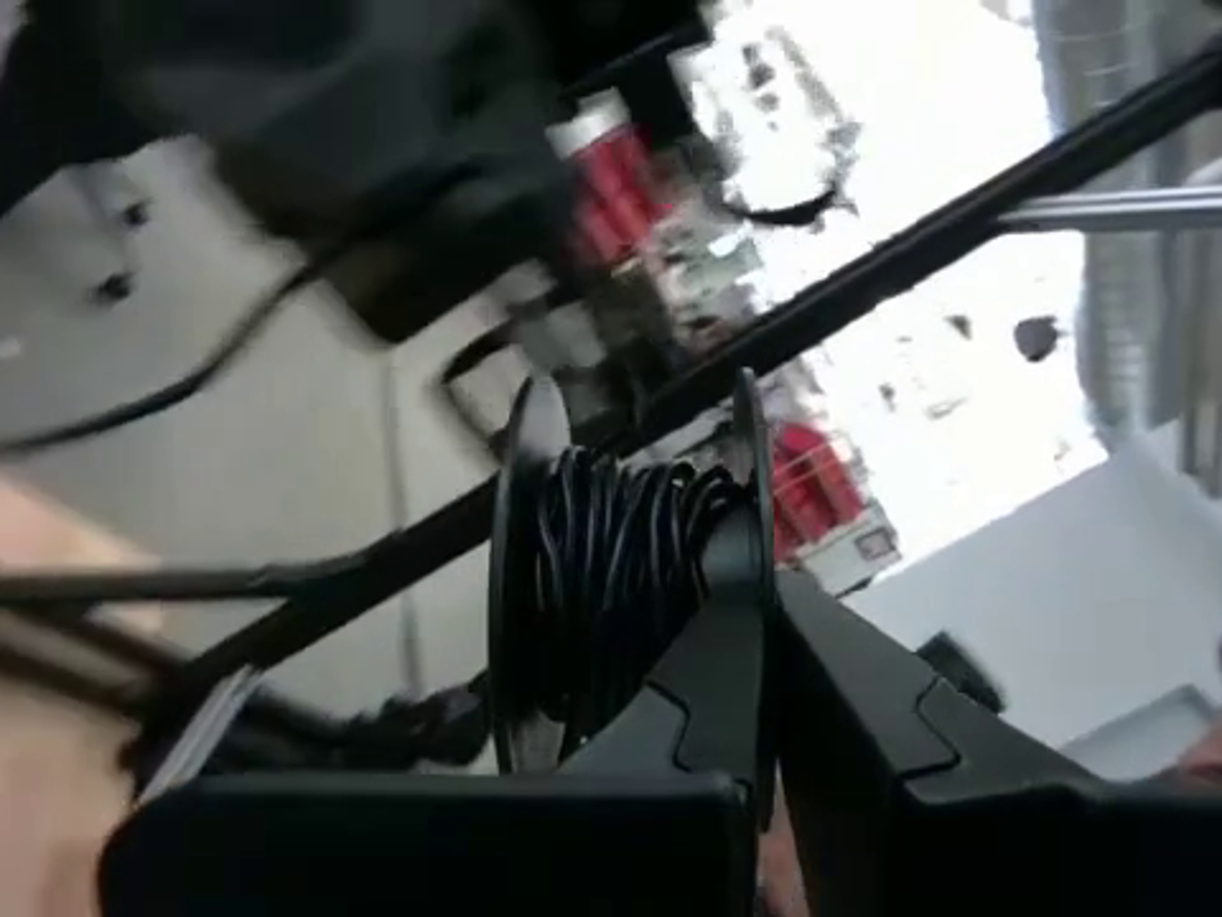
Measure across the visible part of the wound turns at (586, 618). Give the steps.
True size ≈ 3.7 cm
Opposite edges: (542, 709), (661, 463)
Apparent size = √((661 - 542)² + (709 - 463)²) = 273 px
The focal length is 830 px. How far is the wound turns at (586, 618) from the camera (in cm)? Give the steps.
Depth = focal length × true size / apparent size = 830 × 3.7 / 273 = 11.2 cm
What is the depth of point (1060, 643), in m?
3.04
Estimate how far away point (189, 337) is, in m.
2.42
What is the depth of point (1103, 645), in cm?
296.4
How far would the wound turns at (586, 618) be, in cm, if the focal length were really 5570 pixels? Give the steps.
Depth = focal length × true size / apparent size = 5570 × 3.7 / 273 = 75.5 cm
